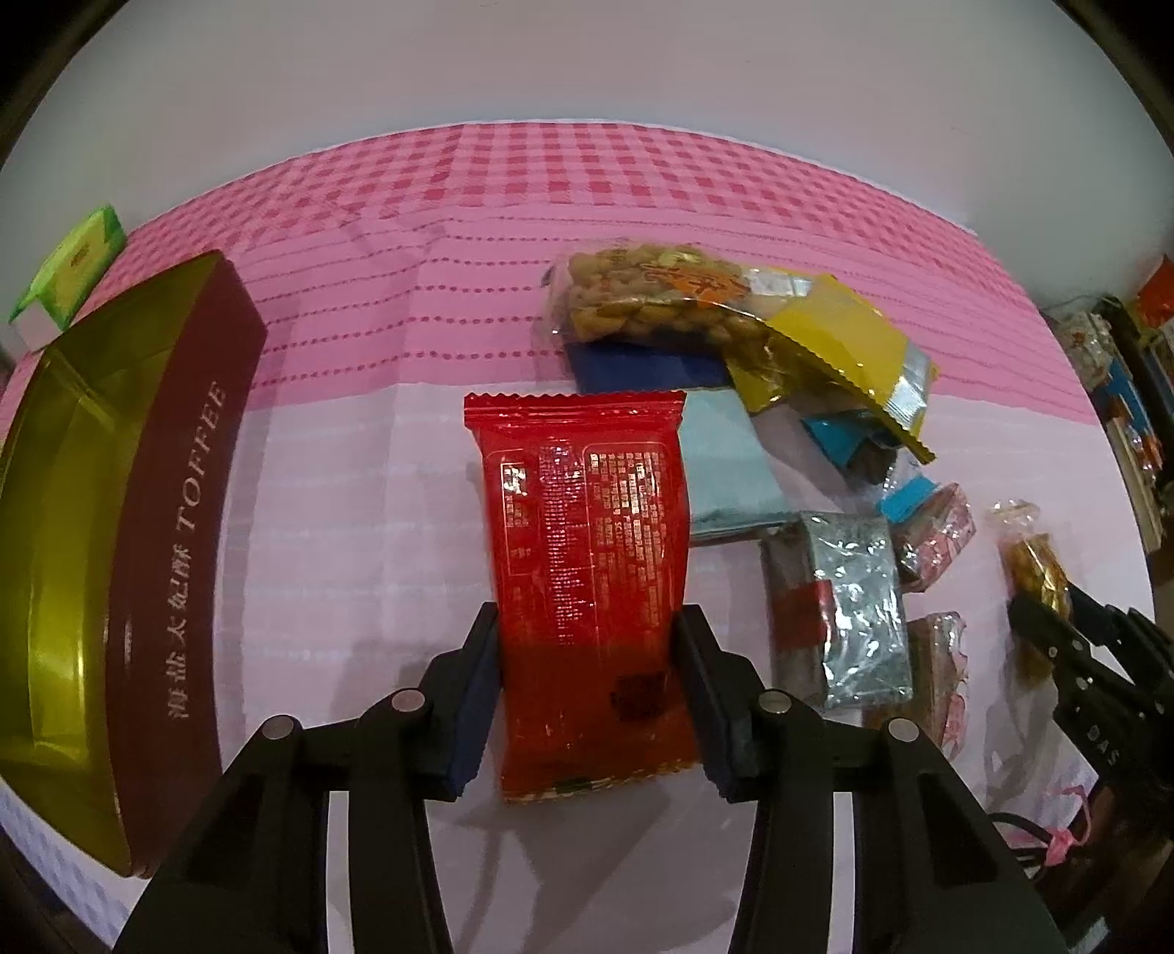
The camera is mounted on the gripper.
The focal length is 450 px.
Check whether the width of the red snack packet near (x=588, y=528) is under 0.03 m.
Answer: no
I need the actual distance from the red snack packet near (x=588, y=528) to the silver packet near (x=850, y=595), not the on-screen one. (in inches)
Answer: 3.1
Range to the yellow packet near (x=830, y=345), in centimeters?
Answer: 12.3
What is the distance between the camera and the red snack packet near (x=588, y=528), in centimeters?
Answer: 10.4
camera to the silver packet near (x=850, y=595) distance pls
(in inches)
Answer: 4.4
